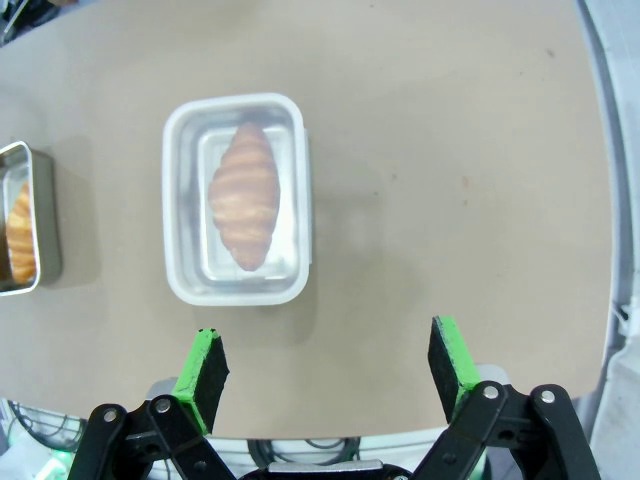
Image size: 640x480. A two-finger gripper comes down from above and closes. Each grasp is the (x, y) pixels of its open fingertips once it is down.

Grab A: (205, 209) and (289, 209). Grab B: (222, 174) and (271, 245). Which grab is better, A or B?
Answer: A

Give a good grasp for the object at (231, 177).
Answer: [[205, 196], [290, 194]]

